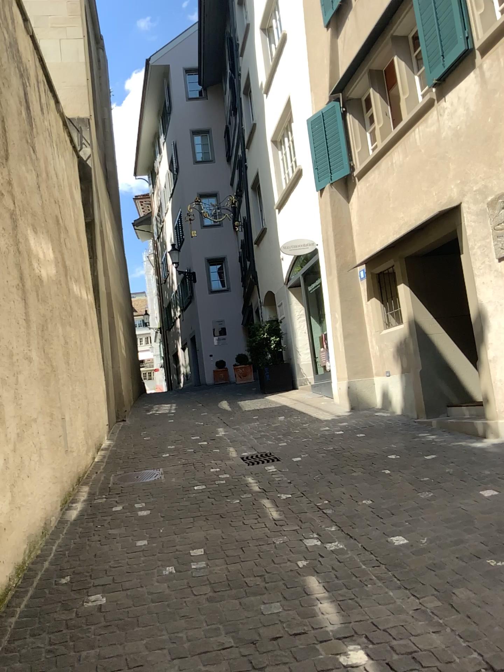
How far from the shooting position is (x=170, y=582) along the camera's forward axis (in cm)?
316

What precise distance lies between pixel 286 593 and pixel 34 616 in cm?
131

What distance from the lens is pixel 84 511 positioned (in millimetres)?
4516

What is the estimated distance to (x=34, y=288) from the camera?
4469 millimetres

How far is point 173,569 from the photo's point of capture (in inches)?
131

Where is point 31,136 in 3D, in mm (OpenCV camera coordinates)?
(-1916, -1709, 4844)

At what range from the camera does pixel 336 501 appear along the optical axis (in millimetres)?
4402

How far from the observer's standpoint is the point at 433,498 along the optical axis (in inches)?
165

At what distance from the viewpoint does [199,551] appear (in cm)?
358

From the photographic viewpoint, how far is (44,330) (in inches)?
185

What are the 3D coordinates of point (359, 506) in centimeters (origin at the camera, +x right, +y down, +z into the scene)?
(80, 130, 422)

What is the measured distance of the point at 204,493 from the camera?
4863 mm

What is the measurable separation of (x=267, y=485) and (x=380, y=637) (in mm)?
2525

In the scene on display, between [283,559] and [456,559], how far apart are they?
1.00 meters

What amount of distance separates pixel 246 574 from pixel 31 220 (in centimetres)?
327

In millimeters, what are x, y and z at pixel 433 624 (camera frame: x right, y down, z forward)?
(831, 1341, 2584)
